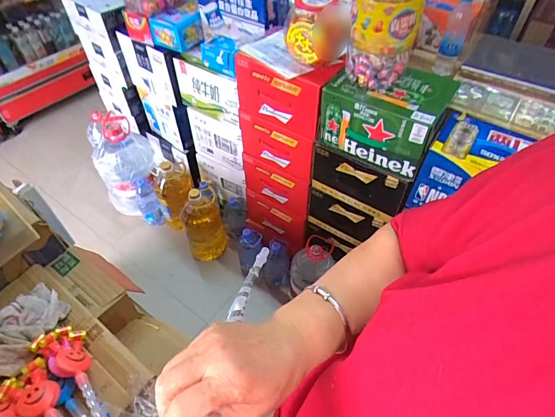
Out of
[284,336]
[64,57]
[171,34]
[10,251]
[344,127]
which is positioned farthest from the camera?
[64,57]

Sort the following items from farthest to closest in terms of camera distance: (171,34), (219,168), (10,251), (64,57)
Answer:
(64,57), (219,168), (171,34), (10,251)

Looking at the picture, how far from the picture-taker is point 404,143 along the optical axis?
84.0cm

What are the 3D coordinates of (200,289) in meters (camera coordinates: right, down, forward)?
(-0.326, 0.341, 1.541)

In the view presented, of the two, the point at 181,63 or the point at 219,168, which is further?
the point at 219,168

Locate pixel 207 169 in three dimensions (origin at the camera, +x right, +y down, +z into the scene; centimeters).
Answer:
(-30.4, -16.8, 158.3)

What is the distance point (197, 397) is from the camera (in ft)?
0.83

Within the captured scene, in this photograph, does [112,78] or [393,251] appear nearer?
[393,251]

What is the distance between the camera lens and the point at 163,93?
1479mm

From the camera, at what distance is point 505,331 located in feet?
0.65

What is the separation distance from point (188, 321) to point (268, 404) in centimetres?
125.3

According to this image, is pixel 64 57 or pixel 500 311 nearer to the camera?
pixel 500 311

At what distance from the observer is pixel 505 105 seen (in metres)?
0.93

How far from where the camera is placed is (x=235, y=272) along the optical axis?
1581mm

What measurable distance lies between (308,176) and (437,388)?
3.106 ft

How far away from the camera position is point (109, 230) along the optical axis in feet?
5.72

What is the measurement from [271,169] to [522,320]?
3.447 feet

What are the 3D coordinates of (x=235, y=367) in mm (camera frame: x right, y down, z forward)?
(-31, 117, 269)

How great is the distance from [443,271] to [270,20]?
3.692 ft

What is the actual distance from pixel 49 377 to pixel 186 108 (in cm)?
109.2

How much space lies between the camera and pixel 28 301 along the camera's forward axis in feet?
2.27

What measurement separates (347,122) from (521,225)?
718mm

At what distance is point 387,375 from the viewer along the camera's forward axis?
246 millimetres
